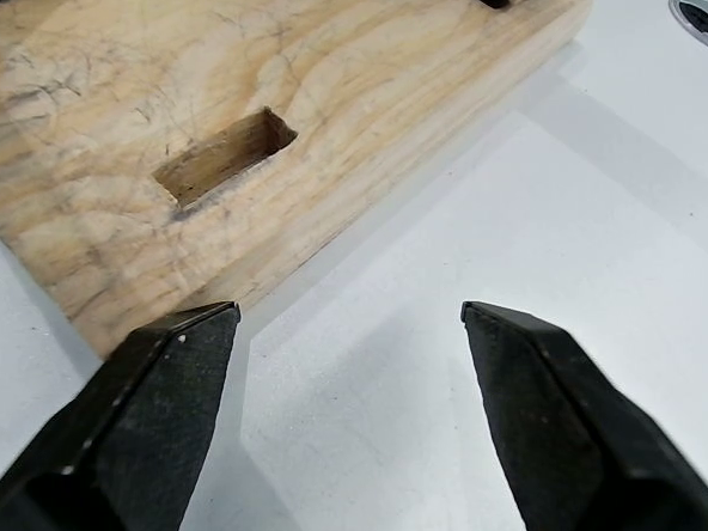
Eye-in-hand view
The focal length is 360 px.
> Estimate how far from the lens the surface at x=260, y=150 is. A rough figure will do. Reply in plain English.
It's about 5 inches away.
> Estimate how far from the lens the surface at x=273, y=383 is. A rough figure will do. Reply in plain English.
It's about 4 inches away.
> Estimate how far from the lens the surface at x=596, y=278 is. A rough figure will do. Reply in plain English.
It's about 5 inches away.
